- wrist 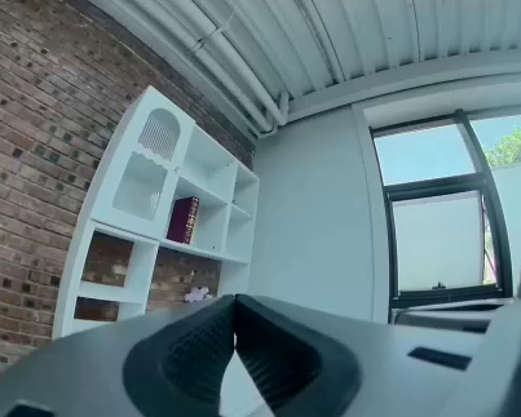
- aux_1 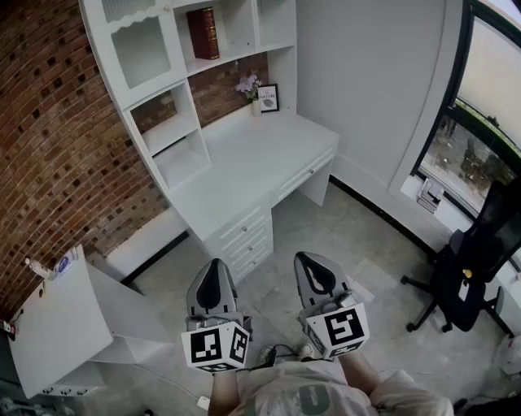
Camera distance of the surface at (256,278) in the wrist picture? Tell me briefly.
Roughly 1.57 m.
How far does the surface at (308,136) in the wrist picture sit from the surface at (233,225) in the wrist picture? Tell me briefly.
Estimated: 1.09 m.
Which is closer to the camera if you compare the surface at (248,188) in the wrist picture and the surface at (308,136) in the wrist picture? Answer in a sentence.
Pretty sure it's the surface at (248,188) in the wrist picture.
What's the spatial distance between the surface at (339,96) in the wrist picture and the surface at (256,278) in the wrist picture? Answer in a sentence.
It's about 1.76 m.
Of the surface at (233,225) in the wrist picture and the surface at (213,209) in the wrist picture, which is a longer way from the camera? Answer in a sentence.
The surface at (233,225) in the wrist picture is further.
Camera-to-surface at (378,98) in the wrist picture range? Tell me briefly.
Estimated at 1.50 m.
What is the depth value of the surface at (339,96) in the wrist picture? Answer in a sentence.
It's roughly 1.60 m from the lens.
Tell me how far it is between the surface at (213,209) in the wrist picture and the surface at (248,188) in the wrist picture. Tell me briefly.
Around 0.39 m, point to point.
